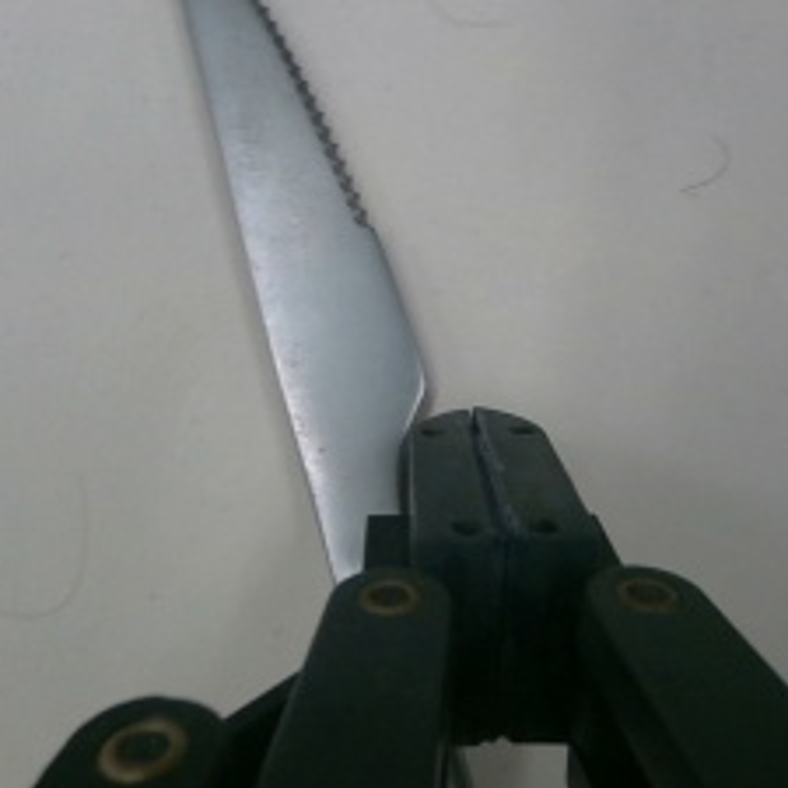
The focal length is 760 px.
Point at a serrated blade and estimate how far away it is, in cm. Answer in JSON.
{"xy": [344, 351], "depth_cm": 11.5}
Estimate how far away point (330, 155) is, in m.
0.127
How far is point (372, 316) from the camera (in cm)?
12.1
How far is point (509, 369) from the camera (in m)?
0.121
